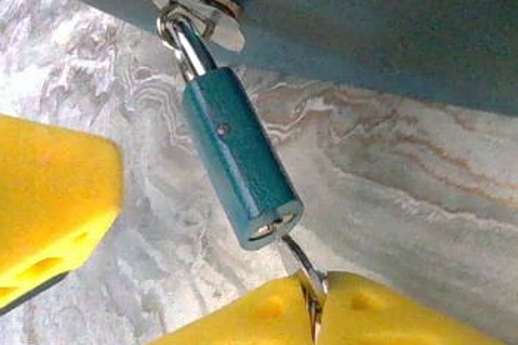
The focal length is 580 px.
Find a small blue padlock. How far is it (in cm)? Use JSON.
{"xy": [258, 197], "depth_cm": 8.3}
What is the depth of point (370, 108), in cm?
12.7
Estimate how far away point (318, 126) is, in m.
0.14
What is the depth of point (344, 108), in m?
0.13
